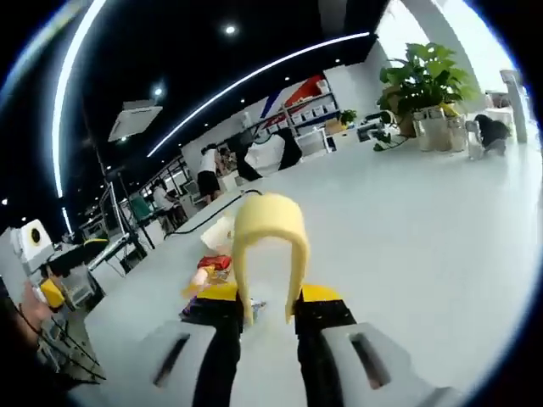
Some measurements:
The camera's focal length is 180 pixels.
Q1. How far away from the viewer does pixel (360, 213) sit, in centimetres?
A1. Approximately 27 centimetres

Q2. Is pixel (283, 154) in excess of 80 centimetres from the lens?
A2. Yes

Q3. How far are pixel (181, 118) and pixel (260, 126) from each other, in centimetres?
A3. Approximately 229 centimetres

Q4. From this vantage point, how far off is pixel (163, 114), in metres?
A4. Approximately 3.19 metres

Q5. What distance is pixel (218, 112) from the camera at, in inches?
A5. Approximately 188 inches

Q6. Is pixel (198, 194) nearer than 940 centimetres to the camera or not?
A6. Yes

